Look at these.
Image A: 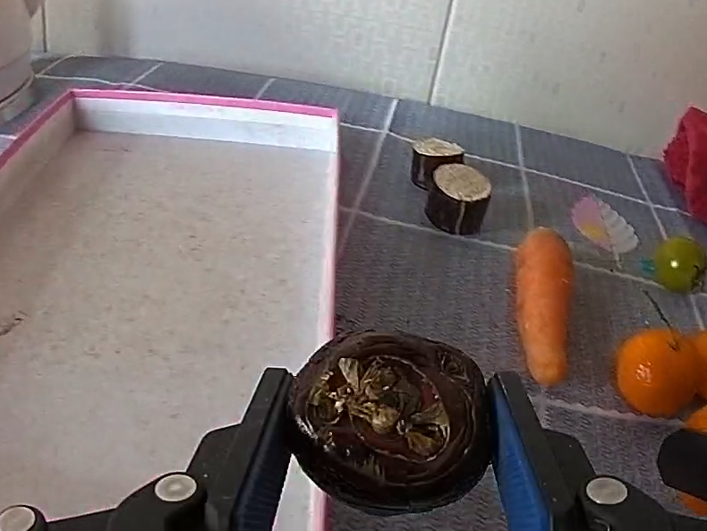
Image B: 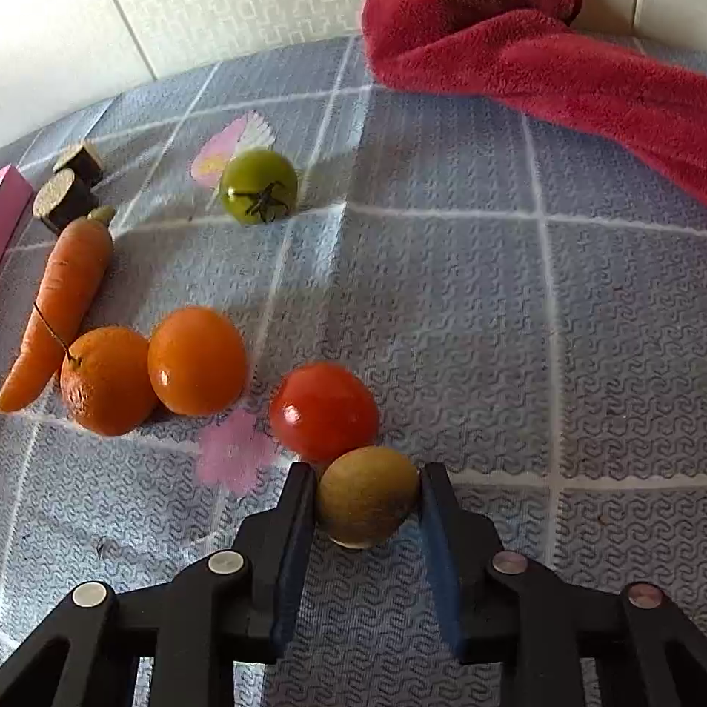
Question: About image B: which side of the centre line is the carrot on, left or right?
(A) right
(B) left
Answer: B

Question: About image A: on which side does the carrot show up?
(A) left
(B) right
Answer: B

